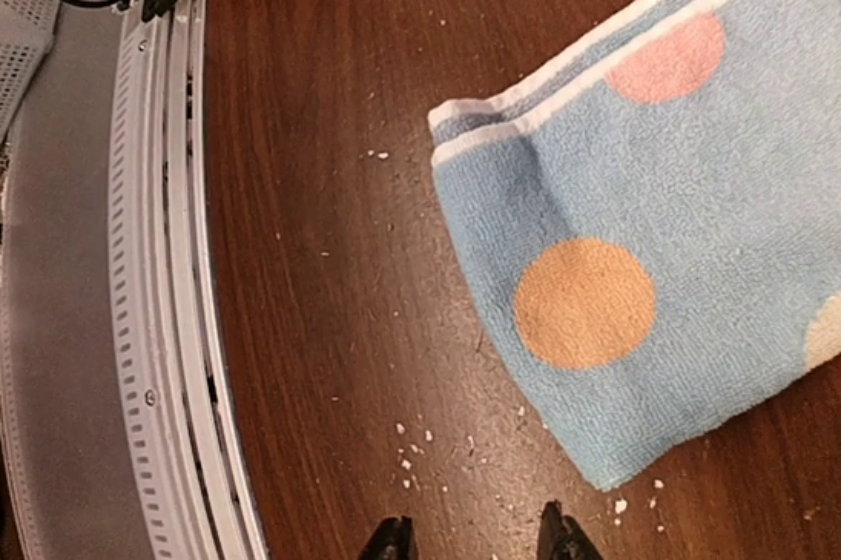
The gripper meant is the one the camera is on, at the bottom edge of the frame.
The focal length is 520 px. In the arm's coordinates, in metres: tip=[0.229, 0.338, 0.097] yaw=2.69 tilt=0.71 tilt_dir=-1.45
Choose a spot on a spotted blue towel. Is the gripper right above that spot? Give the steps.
Spotted blue towel: pixel (709, 197)
Spot straight below the gripper: (566, 471)
Gap right in the picture ~ 0.048 m
Gap up in the picture ~ 0.083 m
Picture right, in the arm's axes = (cos(yaw), sin(yaw)) = (cos(2.69), sin(2.69)) = (-0.900, 0.436)
Picture up, in the arm's axes = (-sin(yaw), cos(yaw)) = (-0.436, -0.900)
Move = gap right * picture right + gap up * picture up = 0.048 * (-0.900, 0.436) + 0.083 * (-0.436, -0.900) = (-0.079, -0.054) m
Goal = tip + move = (0.229, 0.338) + (-0.079, -0.054) = (0.150, 0.284) m
Distance to move = sqrt((-0.079)**2 + (-0.054)**2) = 0.096 m
Lined up (within 0.02 m)? 0.096 >= 0.02, so no
